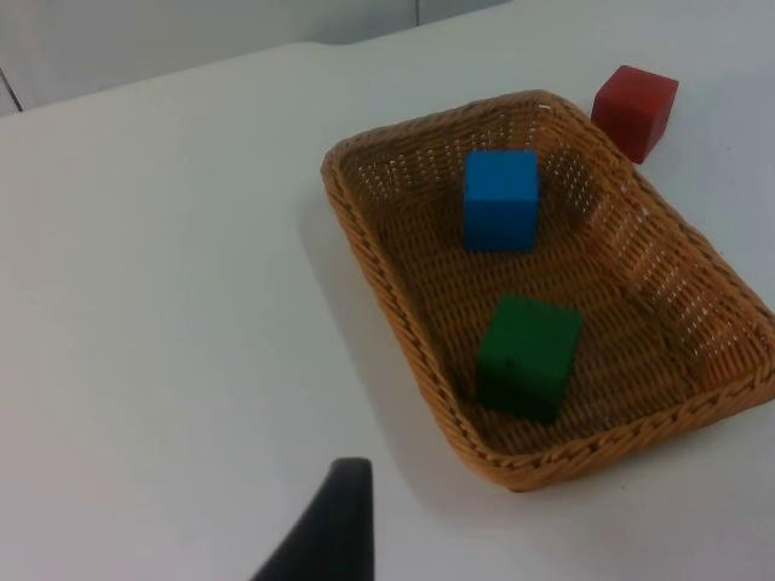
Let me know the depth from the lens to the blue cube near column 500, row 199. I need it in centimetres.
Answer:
49.0 centimetres
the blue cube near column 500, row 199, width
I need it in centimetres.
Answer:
4.9 centimetres
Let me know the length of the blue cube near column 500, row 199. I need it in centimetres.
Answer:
7.0 centimetres
